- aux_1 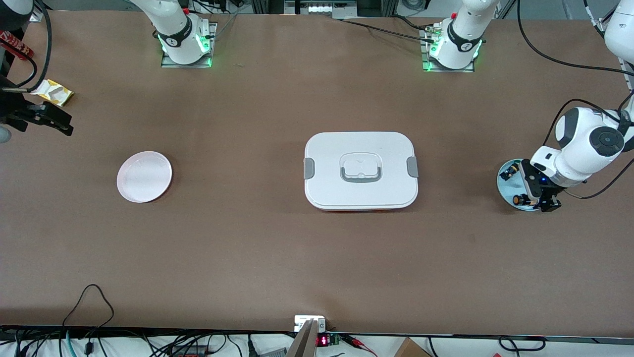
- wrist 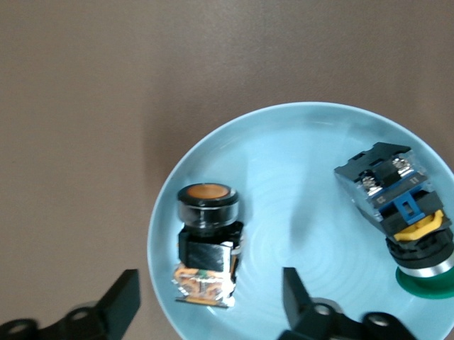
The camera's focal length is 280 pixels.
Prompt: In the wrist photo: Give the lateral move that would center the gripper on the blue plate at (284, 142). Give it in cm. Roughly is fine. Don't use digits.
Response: four centimetres to the right

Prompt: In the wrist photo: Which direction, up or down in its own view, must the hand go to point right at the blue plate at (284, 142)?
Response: up

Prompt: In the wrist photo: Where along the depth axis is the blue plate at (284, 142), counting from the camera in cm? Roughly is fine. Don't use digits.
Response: sixteen centimetres

